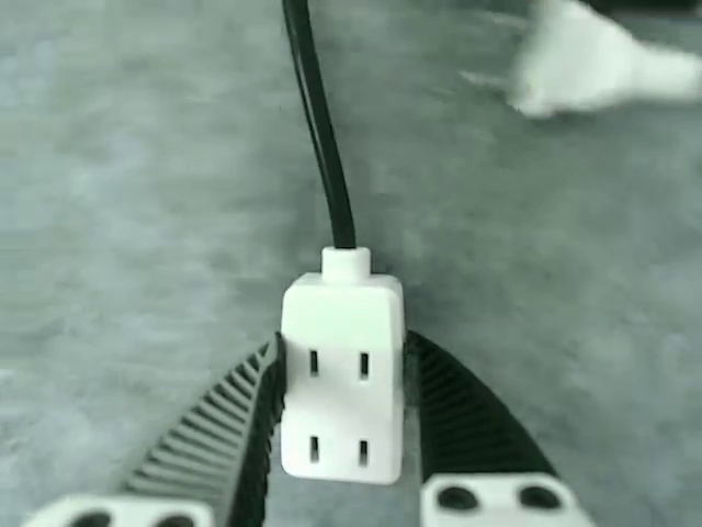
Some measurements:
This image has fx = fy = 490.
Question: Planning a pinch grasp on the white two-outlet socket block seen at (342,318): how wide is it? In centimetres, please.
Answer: ~2.7 centimetres

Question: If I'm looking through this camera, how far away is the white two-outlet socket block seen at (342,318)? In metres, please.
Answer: ~0.114 metres

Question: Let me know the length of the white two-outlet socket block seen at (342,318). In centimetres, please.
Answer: ~5.5 centimetres

